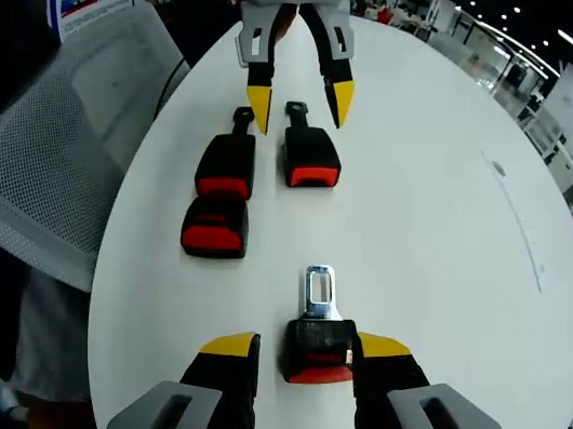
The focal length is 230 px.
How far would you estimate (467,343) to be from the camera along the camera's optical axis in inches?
5.94

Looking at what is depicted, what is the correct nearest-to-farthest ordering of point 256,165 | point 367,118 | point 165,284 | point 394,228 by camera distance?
point 165,284
point 394,228
point 256,165
point 367,118

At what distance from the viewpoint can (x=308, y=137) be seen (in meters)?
0.228

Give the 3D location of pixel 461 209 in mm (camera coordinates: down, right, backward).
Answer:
(-9, 229, -239)

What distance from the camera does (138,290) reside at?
0.161 metres

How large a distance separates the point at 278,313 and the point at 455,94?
756 mm

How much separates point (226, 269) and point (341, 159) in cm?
17.4

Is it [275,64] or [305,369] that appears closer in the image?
[305,369]

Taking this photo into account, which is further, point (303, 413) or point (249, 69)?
point (249, 69)

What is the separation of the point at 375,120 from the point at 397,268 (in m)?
0.233

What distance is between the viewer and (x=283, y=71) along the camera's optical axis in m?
0.376

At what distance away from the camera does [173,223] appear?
19.7 cm

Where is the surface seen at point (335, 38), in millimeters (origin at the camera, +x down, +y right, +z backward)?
(-157, 41, -155)

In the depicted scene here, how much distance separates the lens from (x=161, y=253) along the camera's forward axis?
18.1 cm

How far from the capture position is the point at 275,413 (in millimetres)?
122

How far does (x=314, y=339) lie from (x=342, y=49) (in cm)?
23.7

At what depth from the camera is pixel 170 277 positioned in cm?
17.1

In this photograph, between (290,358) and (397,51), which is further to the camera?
(397,51)

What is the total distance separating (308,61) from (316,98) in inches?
7.18

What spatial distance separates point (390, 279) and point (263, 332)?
12.0 cm

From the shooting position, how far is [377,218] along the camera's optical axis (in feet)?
0.714

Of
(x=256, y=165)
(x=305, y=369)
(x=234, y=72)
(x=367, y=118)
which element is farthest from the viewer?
(x=234, y=72)

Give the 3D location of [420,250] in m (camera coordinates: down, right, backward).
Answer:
(0.035, 0.135, -0.203)
